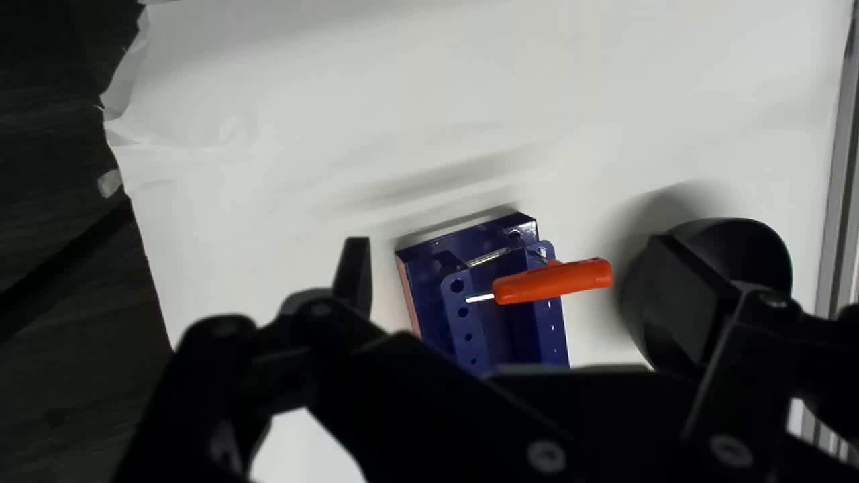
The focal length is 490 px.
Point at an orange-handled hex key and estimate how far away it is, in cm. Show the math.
Position in the image: (541, 284)
Endpoints: (492, 290), (610, 268)
Span in the image = sqrt((610 - 492)**2 + (290 - 268)**2) = 120 px
Physical span ~ 9.1 cm
Depth = focal length * physical span / span in the image = 490 * 9.1 / 120 = 37.2 cm
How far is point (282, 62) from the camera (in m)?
0.35
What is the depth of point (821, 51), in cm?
48.3
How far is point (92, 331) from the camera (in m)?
1.11
